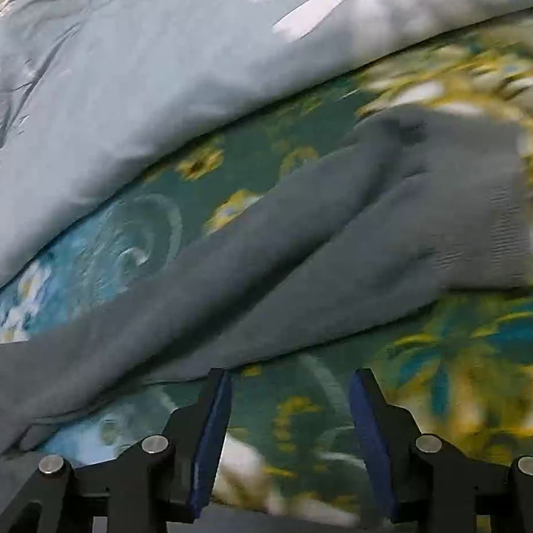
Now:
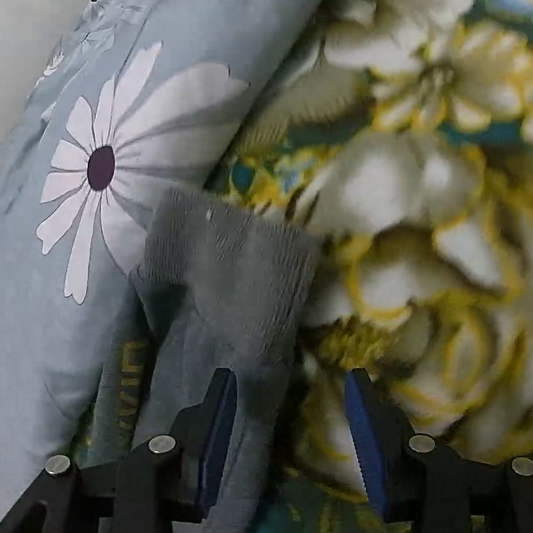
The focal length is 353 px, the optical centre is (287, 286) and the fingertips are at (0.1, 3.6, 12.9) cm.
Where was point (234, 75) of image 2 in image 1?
out of view
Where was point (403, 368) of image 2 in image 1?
out of view
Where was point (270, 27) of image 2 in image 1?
out of view
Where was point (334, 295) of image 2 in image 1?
[522, 139]
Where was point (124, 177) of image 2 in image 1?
out of view
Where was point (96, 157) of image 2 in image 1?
out of view
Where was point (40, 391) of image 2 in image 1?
[174, 97]
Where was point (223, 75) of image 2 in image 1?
out of view
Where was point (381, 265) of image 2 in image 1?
out of view
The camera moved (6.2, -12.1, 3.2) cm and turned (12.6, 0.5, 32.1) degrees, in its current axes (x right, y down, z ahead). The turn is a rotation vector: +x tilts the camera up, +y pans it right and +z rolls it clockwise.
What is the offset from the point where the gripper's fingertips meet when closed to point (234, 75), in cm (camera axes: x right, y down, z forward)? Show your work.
In image 1: out of view, so can't triangulate
Estimated depth ~ 18.6 cm
Right of the camera ~ -3.3 cm
Down from the camera ~ -12.9 cm
From the fingertips = (right, down, depth) - fingertips = (-3.3, -12.9, 18.6) - (0.1, 3.6, 12.9) = (-3.4, -16.5, 5.7) cm
If I closed now, would that point be between the fingertips? no
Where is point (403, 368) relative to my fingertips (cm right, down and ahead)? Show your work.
In image 1: out of view, so can't triangulate
Estimated depth ~ 13.6 cm
Right of the camera ~ 4.7 cm
Down from the camera ~ 3.3 cm
From the fingertips = (right, down, depth) - fingertips = (4.7, 3.3, 13.6) - (0.1, 3.6, 12.9) = (4.6, -0.3, 0.7) cm
If I closed now, would that point be between the fingertips? maybe
